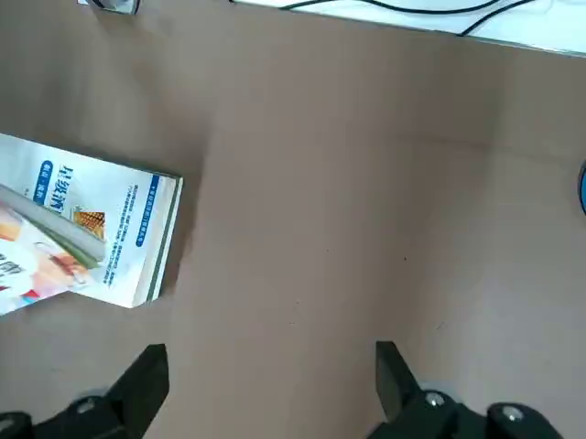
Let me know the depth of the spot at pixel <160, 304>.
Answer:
0.484m.
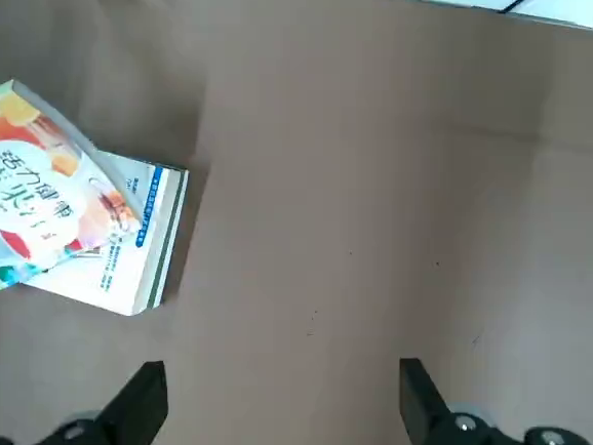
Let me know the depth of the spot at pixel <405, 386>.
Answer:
0.127m.
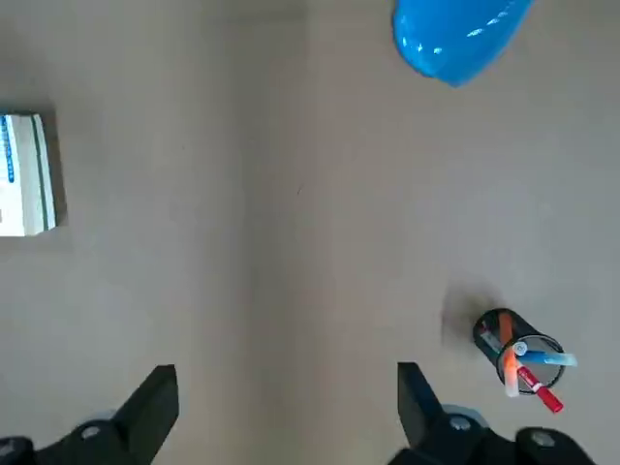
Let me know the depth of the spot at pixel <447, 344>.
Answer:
0.596m.
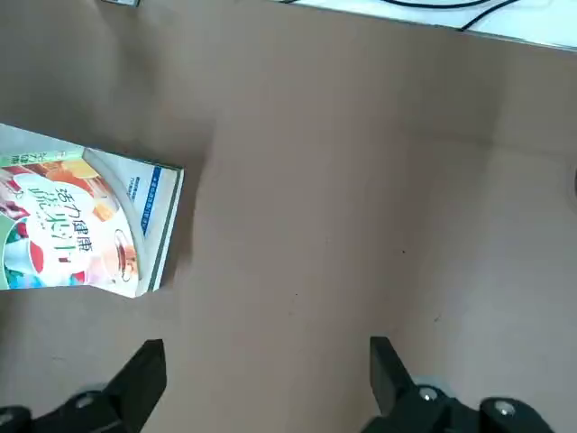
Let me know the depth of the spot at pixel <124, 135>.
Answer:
0.483m.
